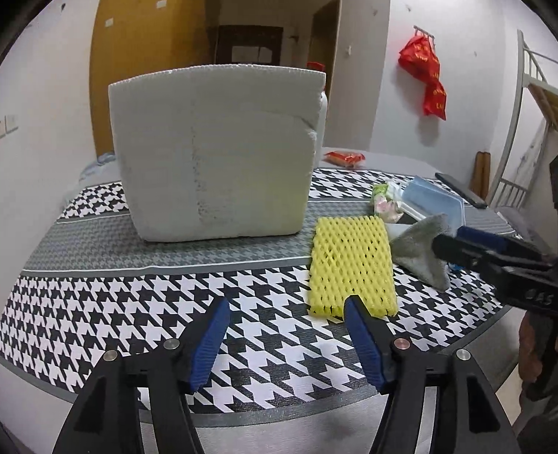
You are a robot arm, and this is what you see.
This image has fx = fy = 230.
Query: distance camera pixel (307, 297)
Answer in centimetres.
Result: 17.6
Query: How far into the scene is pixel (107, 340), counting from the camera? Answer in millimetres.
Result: 120
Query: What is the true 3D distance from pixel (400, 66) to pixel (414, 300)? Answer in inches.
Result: 60.9
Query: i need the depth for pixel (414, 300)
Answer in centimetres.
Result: 17.4
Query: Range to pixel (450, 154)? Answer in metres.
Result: 1.456
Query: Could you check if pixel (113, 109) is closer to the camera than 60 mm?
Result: Nope.
